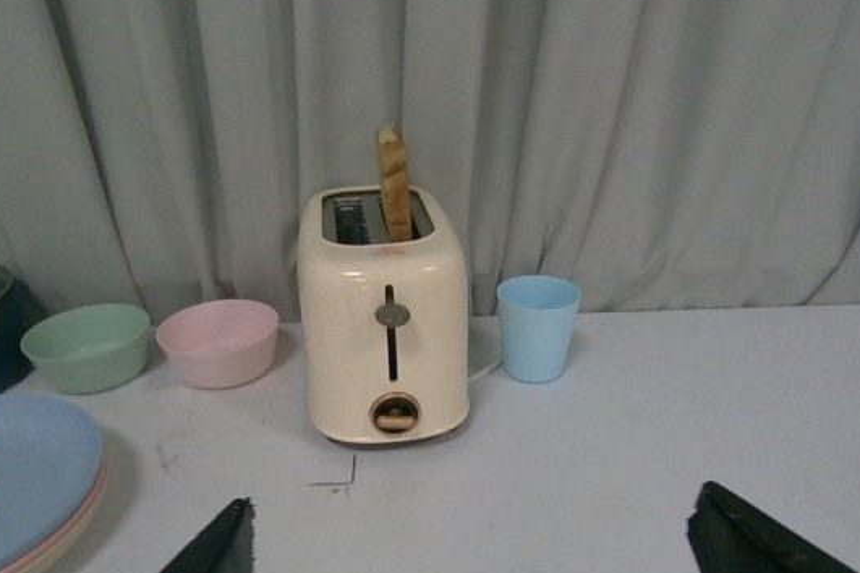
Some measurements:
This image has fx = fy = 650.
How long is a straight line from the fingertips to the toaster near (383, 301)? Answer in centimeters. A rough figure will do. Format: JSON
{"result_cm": 36}
